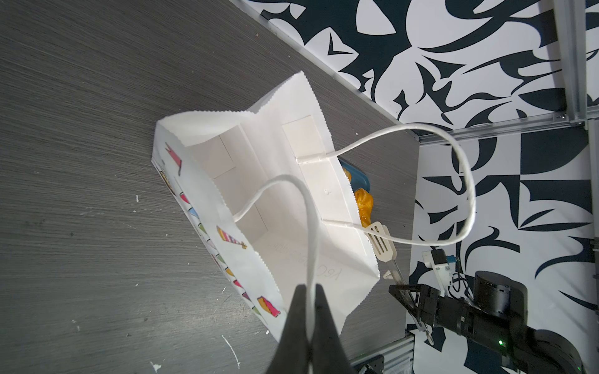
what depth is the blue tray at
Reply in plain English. Roughly 62.9 cm.
